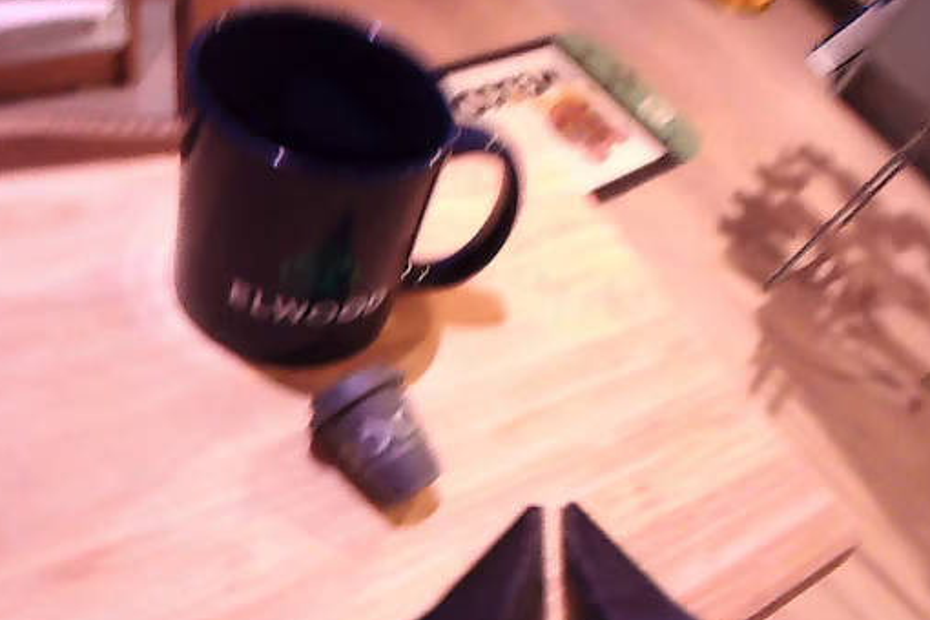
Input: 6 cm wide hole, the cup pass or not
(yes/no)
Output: no
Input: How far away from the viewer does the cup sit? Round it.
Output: roughly 23 cm
